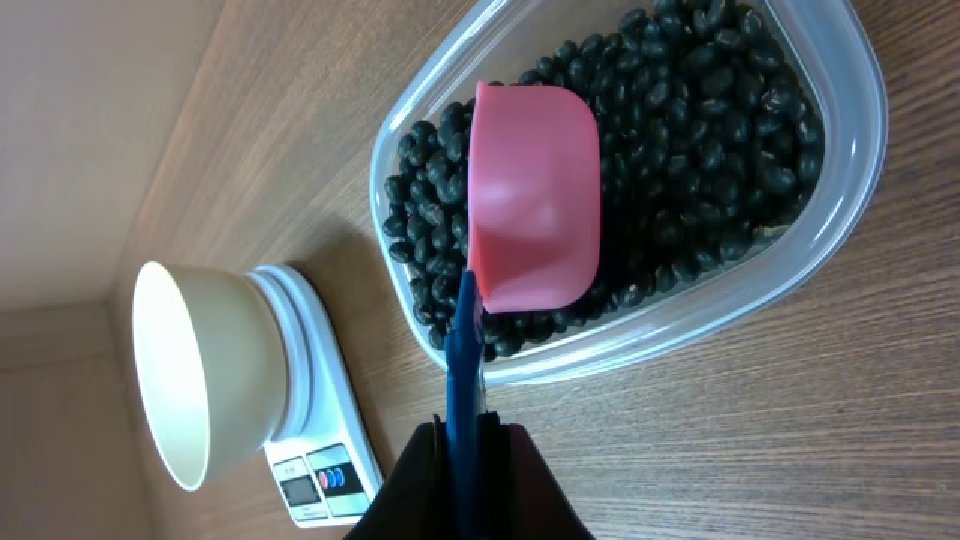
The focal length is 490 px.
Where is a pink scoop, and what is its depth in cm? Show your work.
Position in the image: (534, 143)
Opposite edges: (534, 86), (534, 309)
Span in the image = 309 - 86 = 223 px
True span ≈ 6.4 cm
Distance = focal length · true span / span in the image = 490 · 6.4 / 223 = 14.1 cm
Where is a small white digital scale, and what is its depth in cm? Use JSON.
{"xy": [321, 462], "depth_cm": 37.3}
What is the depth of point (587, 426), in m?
0.233
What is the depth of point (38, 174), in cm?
58.9
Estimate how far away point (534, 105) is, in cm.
13.5
